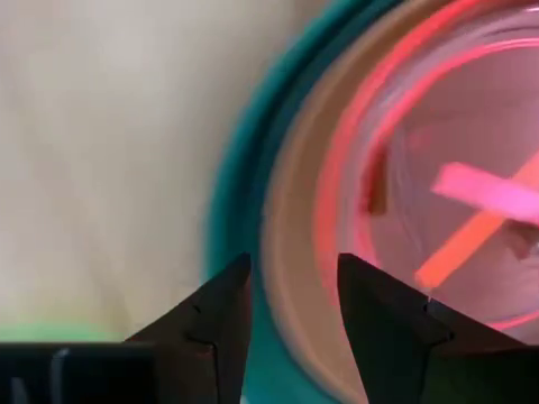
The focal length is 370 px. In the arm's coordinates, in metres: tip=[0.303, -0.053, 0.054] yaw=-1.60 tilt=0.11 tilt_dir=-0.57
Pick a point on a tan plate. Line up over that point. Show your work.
Tan plate: pixel (295, 192)
Where the gripper would land: (286, 218)
Gap right in the picture ≈ 0.004 m
Gap up in the picture ≈ 0.011 m
Picture right, in the arm's axes = (cos(yaw), sin(yaw)) = (cos(-1.60), sin(-1.60)) = (-0.029, -1.000)
Picture up, in the arm's axes = (-sin(yaw), cos(yaw)) = (1.000, -0.029)
Move = gap right × picture right + gap up × picture up = 0.004 × (-0.029, -1.000) + 0.011 × (1.000, -0.029) = (0.011, -0.004) m
Goal = tip + move = (0.303, -0.053) + (0.011, -0.004) = (0.314, -0.057) m
Distance to move = √(0.011² + (-0.004)²) = 0.012 m
Lined up already (within 0.02 m)? 0.012 < 0.02, so yes
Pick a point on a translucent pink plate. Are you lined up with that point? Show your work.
Translucent pink plate: pixel (471, 124)
Where the gripper would land: (286, 218)
Gap right in the picture ≈ 0.076 m
Gap up in the picture ≈ 0.039 m
Picture right, in the arm's axes = (cos(yaw), sin(yaw)) = (cos(-1.60), sin(-1.60)) = (-0.029, -1.000)
Picture up, in the arm's axes = (-sin(yaw), cos(yaw)) = (1.000, -0.029)
Move = gap right × picture right + gap up × picture up = 0.076 × (-0.029, -1.000) + 0.039 × (1.000, -0.029) = (0.037, -0.077) m
Goal = tip + move = (0.303, -0.053) + (0.037, -0.077) = (0.340, -0.130) m
Distance to move = √(0.037² + (-0.077)²) = 0.085 m
Lined up (within 0.02 m)? 0.085 ≥ 0.02, so no
